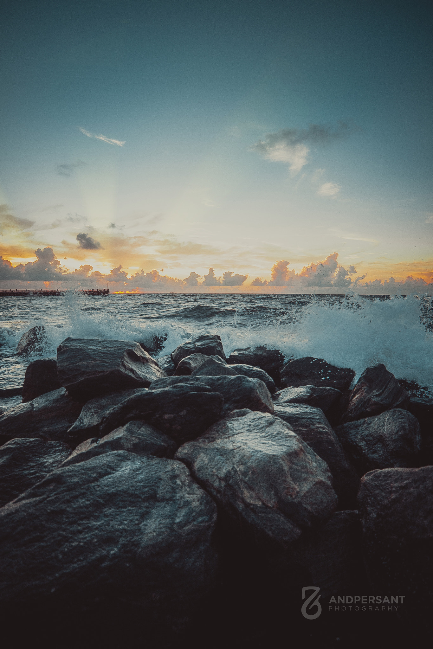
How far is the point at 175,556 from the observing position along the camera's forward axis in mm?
1859

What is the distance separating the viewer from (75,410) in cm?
439

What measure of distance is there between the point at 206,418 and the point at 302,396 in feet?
6.40

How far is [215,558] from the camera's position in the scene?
200 cm

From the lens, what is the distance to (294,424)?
3.36 meters

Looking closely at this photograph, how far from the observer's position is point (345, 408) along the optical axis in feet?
16.0

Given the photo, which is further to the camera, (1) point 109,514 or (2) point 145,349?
(2) point 145,349

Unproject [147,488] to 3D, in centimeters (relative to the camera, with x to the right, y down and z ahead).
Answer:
(-52, 125, 221)

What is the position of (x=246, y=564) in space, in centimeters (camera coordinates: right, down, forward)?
(22, 176, 212)

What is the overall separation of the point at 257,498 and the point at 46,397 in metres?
3.91

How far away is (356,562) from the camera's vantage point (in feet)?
6.88

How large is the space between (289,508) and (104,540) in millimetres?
1255

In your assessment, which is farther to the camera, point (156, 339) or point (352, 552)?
point (156, 339)

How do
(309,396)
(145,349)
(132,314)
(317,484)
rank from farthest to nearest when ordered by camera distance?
(132,314), (145,349), (309,396), (317,484)

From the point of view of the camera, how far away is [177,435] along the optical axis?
303cm

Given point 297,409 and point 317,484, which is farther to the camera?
point 297,409

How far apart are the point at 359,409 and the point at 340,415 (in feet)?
1.41

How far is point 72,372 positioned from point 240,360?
4219mm

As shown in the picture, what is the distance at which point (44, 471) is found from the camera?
2949 millimetres

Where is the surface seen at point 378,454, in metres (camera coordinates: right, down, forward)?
(1.89, 1.52, 3.37)

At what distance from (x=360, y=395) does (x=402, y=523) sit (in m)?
2.85

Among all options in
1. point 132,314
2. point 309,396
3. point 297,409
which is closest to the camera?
point 297,409

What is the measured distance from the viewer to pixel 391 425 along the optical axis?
3.54 meters
